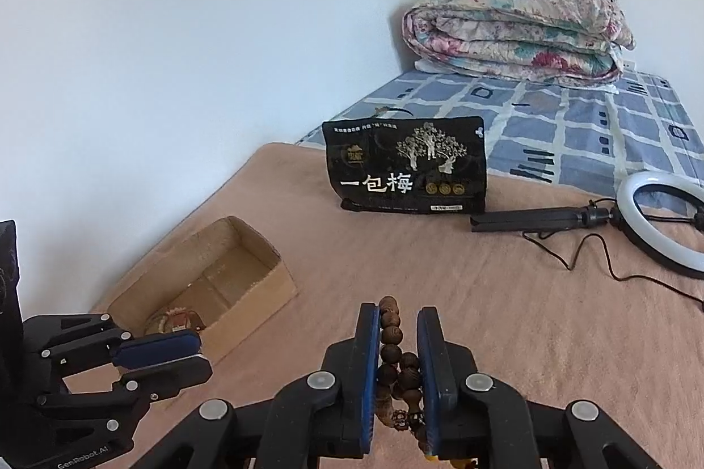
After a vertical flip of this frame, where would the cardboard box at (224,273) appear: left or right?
left
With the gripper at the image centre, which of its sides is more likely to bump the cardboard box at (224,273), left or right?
left
